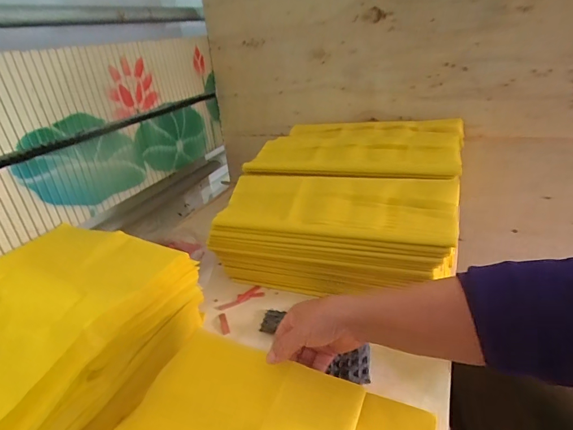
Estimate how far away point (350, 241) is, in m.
0.527
